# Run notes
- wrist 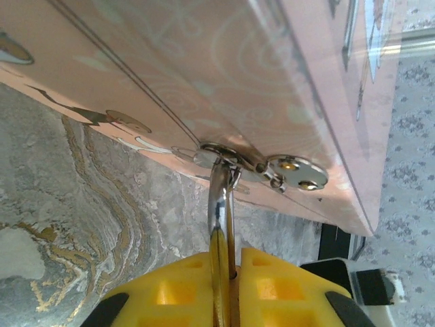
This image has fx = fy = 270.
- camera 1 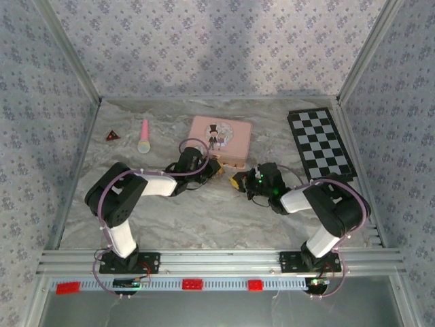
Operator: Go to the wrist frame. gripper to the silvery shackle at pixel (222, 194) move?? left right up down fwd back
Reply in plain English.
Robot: Should be 0.1 cm to the left, 3.5 cm up and 1.0 cm back.
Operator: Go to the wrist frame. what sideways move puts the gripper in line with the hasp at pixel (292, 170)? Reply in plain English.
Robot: Something like 1.8 cm to the right.
